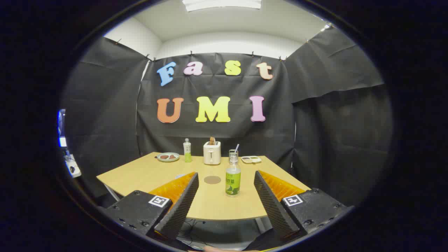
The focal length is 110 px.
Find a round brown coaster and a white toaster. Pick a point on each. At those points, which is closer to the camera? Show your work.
Round brown coaster: at (212, 180), depth ≈ 54.9 cm
White toaster: at (212, 153), depth ≈ 78.6 cm
Depths: 54.9 < 78.6
Closer to the camera: round brown coaster
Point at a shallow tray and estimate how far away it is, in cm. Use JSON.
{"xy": [251, 159], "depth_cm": 85.4}
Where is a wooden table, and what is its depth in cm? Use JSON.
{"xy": [147, 172], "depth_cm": 50.8}
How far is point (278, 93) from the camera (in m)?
1.141
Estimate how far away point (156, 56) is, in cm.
109.3
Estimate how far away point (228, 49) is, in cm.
114.7
